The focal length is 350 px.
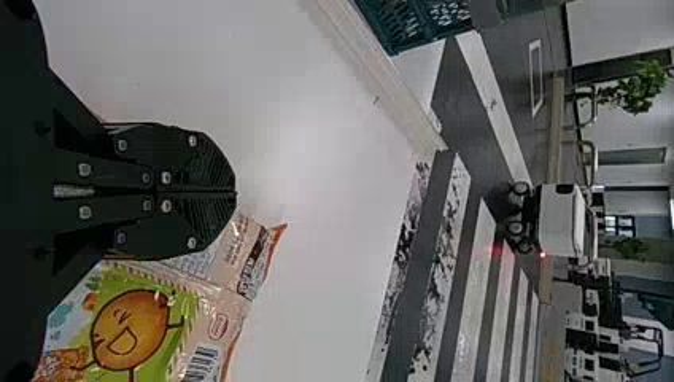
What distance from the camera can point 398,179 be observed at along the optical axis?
51.0cm

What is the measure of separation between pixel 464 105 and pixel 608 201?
12.765 metres

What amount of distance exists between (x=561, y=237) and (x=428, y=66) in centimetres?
376.7

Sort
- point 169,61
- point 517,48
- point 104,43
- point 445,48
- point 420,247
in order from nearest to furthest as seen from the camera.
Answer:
point 104,43 < point 169,61 < point 420,247 < point 445,48 < point 517,48

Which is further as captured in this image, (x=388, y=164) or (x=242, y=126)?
(x=388, y=164)

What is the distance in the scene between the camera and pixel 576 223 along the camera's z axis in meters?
3.558

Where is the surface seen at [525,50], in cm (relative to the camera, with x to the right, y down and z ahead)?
(267.7, -204.0, 501.6)

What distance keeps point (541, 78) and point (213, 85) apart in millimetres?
7026

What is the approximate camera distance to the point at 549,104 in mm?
6680

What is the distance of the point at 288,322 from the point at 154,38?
0.267 metres

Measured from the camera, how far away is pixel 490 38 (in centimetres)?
359.8

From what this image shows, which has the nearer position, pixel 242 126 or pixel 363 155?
pixel 242 126

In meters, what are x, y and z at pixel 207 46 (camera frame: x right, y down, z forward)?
(-0.108, -0.114, 0.275)

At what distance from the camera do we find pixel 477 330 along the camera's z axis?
3094mm

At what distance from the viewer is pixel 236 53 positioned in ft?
0.973

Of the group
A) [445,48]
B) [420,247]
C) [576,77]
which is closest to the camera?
[420,247]

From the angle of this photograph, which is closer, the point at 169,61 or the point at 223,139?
the point at 169,61

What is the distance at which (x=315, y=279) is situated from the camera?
1.210ft

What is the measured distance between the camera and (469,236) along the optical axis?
2.964m

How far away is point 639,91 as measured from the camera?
6.413 m

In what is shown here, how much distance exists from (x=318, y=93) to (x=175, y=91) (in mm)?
162

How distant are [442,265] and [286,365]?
2.337 meters

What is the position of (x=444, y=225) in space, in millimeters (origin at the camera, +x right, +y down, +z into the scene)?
(747, 262, 2534)
